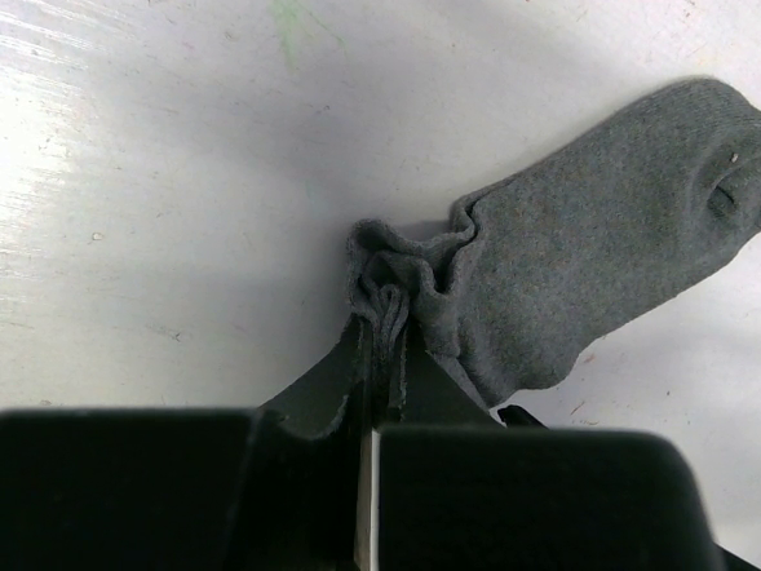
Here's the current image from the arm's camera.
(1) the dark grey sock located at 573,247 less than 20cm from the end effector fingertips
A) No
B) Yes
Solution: B
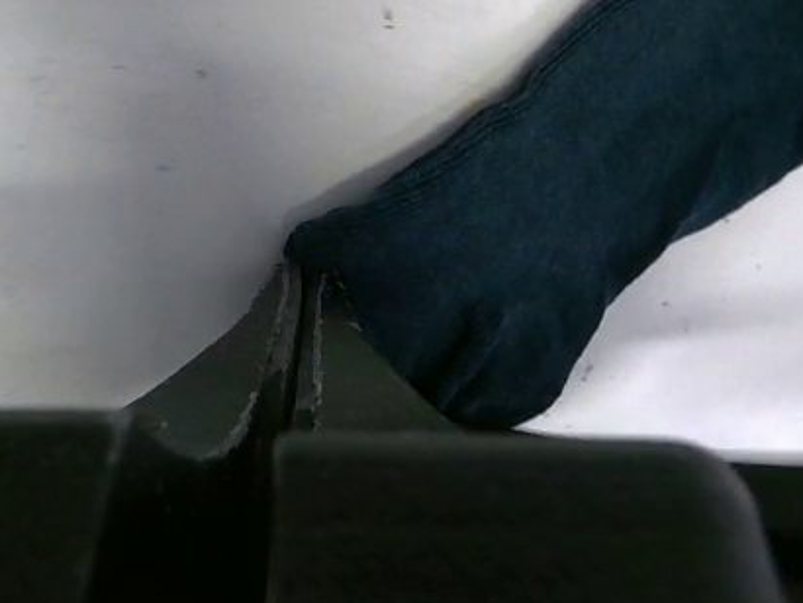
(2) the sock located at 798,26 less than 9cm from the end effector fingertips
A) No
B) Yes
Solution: A
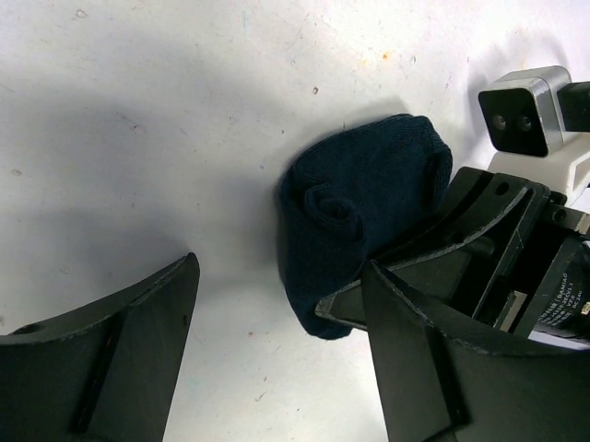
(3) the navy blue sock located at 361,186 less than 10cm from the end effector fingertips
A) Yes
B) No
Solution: A
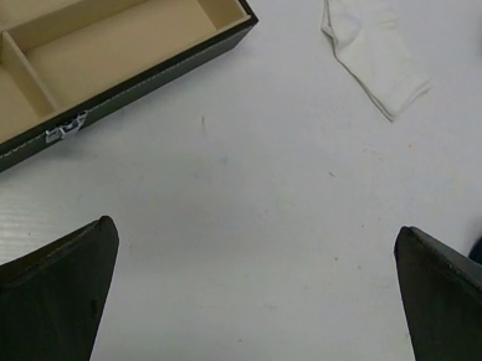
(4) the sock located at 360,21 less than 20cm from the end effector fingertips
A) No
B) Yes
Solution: A
